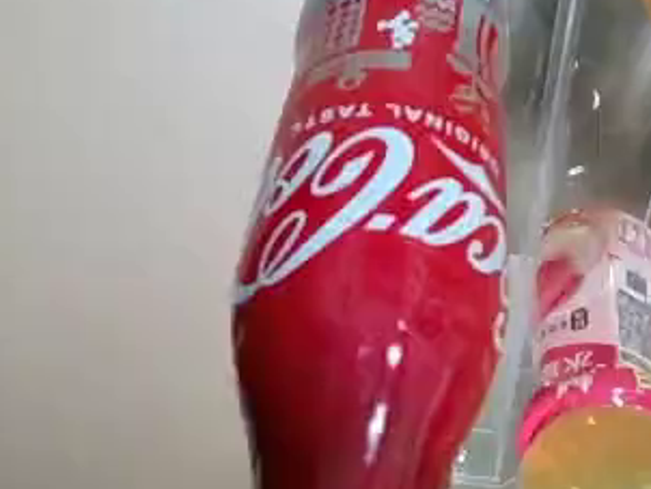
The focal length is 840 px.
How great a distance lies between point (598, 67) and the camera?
43.1cm

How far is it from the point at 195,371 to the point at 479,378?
50.3 cm

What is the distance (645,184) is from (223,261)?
27.1 cm

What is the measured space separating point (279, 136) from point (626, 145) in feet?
1.069

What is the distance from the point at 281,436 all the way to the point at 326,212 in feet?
0.132

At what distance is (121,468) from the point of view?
710mm

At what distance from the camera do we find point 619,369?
294mm

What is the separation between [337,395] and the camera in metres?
0.130

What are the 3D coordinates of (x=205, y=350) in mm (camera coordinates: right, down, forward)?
(-86, 77, 611)

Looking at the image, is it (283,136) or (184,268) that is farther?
(184,268)

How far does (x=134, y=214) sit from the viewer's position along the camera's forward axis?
1.825 ft

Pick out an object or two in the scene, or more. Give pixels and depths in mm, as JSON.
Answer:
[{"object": "cola", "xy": [369, 345], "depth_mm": 133}]

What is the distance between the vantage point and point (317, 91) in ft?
0.568

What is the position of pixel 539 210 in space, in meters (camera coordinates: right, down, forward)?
(0.125, -0.020, 0.481)

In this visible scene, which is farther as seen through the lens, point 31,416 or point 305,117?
point 31,416

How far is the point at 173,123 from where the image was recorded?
1.679 ft

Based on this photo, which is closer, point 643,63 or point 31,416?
point 643,63

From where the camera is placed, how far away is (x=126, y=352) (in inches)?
24.86
